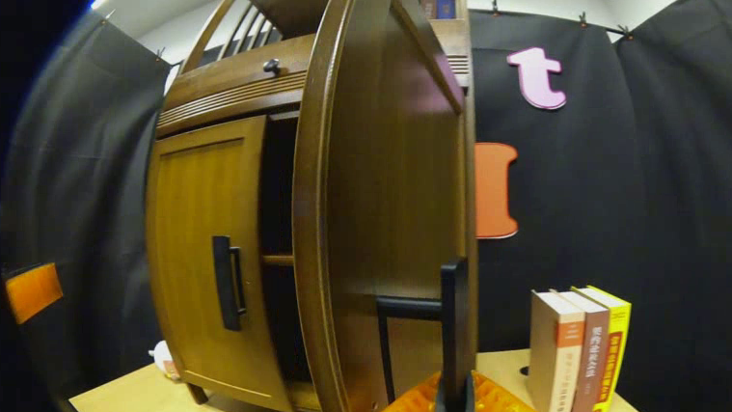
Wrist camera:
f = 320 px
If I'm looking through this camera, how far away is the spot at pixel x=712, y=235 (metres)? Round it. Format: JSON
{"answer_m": 0.43}
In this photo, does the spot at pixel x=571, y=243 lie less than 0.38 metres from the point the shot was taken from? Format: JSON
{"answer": false}
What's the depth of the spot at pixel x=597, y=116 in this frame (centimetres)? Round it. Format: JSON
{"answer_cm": 77}
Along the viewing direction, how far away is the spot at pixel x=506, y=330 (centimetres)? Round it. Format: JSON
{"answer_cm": 79}
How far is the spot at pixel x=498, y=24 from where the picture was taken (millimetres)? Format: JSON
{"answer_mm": 909}
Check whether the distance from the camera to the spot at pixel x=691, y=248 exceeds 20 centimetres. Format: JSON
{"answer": true}
